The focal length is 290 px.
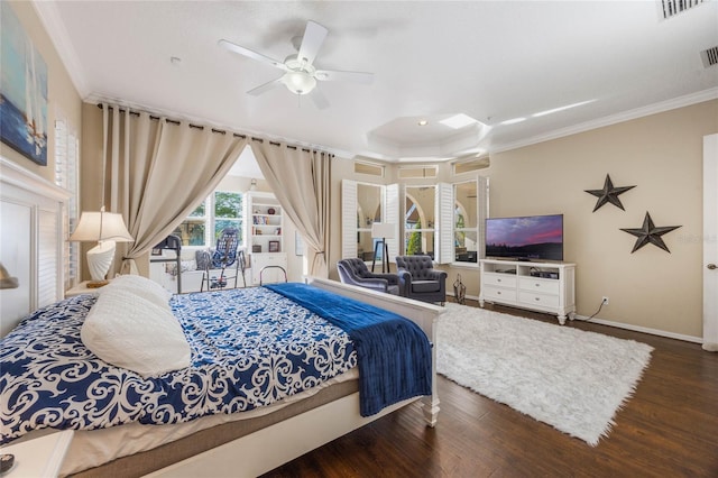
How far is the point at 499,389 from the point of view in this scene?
7.52ft

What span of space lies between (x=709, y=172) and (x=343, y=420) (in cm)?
449

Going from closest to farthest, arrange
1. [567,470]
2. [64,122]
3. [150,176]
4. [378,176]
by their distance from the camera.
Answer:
1. [567,470]
2. [64,122]
3. [150,176]
4. [378,176]

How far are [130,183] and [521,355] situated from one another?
4675 millimetres

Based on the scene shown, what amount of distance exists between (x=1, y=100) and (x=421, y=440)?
9.11 ft

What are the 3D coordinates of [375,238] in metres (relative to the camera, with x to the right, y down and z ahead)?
(0.30, -0.01, 5.37)

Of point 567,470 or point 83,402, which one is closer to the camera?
point 83,402

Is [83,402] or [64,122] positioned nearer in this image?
[83,402]

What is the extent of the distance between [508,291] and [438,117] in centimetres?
286

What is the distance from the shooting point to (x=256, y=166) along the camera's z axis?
6527mm

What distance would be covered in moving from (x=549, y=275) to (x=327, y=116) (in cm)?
380

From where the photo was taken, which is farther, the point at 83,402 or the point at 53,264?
the point at 53,264

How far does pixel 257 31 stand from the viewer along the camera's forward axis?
2.25m

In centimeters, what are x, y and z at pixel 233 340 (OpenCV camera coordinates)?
(-69, 56, 160)

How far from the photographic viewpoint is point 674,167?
3426 mm

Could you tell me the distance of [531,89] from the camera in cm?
313

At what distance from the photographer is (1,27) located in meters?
1.31

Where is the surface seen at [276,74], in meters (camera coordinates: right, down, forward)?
(-0.79, -1.58, 2.80)

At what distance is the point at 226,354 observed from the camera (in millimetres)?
1421

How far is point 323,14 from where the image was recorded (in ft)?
6.73

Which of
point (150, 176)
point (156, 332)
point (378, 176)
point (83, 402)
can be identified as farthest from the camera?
point (378, 176)

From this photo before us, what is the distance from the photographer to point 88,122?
3.21 meters

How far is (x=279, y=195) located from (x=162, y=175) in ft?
4.99
